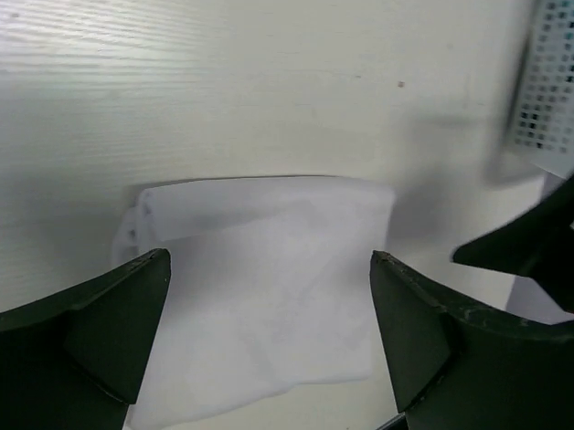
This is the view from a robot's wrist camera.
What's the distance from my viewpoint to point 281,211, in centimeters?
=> around 30.0 centimeters
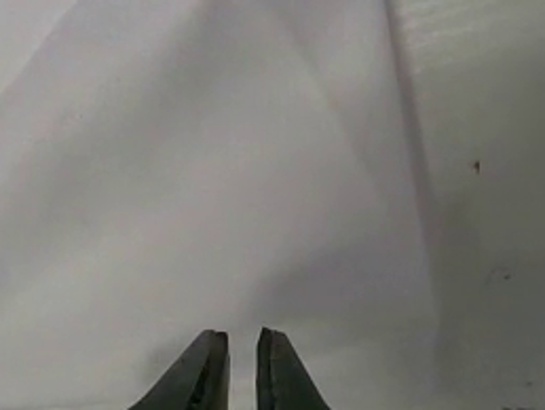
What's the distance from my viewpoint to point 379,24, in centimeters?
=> around 15.9 centimeters
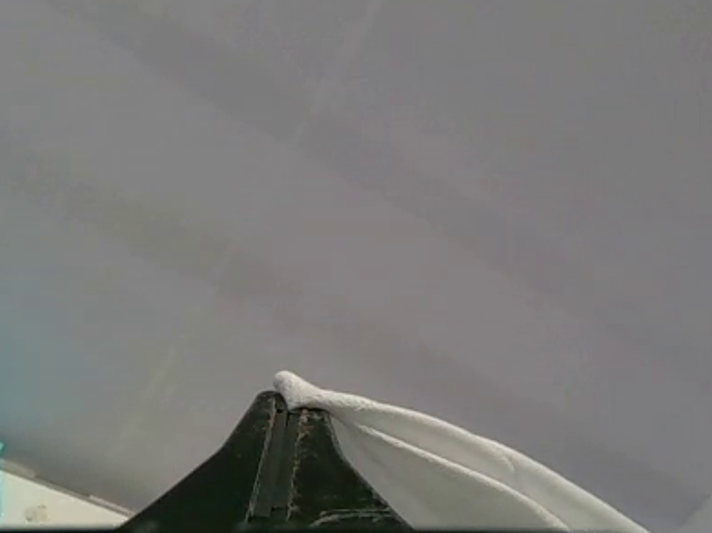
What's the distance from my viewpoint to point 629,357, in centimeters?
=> around 96.8 centimeters
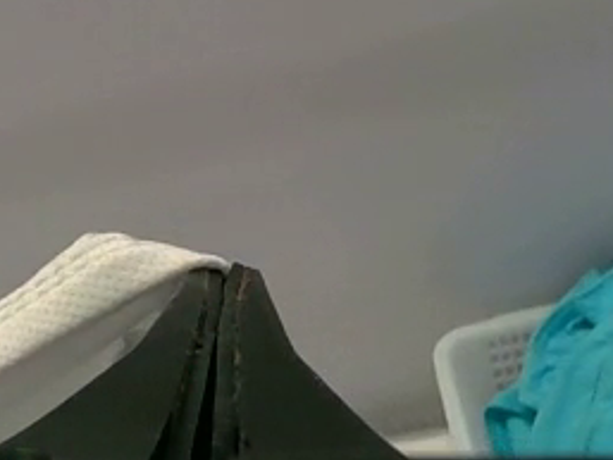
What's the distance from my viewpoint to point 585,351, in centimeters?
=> around 76.5 centimeters
